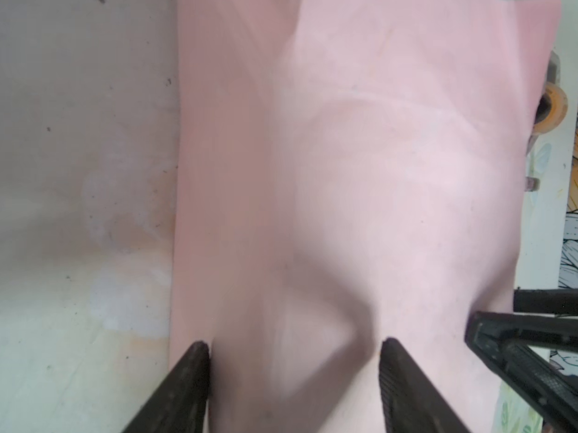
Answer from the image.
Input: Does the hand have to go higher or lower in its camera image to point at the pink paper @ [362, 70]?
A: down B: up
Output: B
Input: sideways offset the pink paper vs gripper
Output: 0.017m to the right.
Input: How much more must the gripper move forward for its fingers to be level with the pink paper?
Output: 0.017m.
